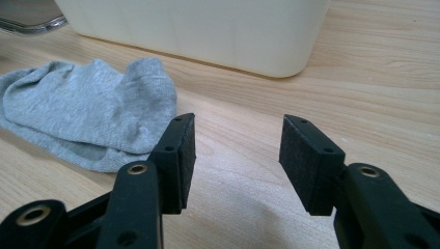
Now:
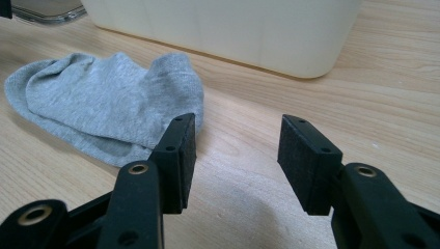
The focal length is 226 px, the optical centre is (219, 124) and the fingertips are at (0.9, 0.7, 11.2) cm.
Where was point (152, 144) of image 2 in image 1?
[127, 147]
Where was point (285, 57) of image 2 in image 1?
[258, 58]
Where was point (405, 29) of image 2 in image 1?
[376, 27]
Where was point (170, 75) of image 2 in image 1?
[143, 79]
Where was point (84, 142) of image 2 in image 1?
[61, 148]
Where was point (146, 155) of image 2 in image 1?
[121, 157]
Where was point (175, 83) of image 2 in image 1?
[148, 87]
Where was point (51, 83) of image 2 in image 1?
[30, 91]
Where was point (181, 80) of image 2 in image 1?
[153, 83]
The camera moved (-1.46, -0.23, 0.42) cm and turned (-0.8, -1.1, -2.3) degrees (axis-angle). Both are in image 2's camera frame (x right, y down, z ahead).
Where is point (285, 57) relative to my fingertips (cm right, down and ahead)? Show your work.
In image 1: (258, 58)
Lens distortion: small
Without the rotation = (258, 58) rotated by (0.8, 1.1, 2.3) degrees = (265, 56)
Parallax in x = 265 - 285 = -20 px
Pixels from centre = 265 - 219 = 46 px
Depth = (focal length * move right - pixels from centre * move ahead) / parallax = (226 * (-1.46) - 46 * 0.42) / (-20) = (-329.96 - 19.32) / (-20) = -349.28 / (-20) = 17.5 cm
Right of the camera = (x - centre x) * depth / focal length = (285 - 219) * 17.5 / 226 = 5.1 cm
Down from the camera = (y - centre y) * depth / focal length = (57 - 124) * 17.5 / 226 = -5.2 cm
From the fingertips = (right, down, depth) - fingertips = (5.1, -5.2, 17.5) - (0.9, 0.7, 11.2) = (4.2, -5.9, 6.3) cm
Between the fingers? no
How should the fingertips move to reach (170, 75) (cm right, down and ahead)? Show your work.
In image 1: (143, 79)
Lens distortion: small
Without the rotation = (143, 79) rotated by (0.8, 1.1, 2.3) degrees = (149, 73)
Parallax in x = 149 - 170 = -21 px
Pixels from centre = 149 - 219 = -70 px
Depth = (focal length * move right - pixels from centre * move ahead) / parallax = (226 * (-1.46) - (-70) * 0.42) / (-21) = (-329.96 - (-29.4)) / (-21) = -300.56 / (-21) = 14.3 cm
Right of the camera = (x - centre x) * depth / focal length = (170 - 219) * 14.3 / 226 = -3.1 cm
Down from the camera = (y - centre y) * depth / focal length = (75 - 124) * 14.3 / 226 = -3.1 cm
From the fingertips = (right, down, depth) - fingertips = (-3.1, -3.1, 14.3) - (0.9, 0.7, 11.2) = (-4.0, -3.8, 3.1) cm
Between the fingers? no
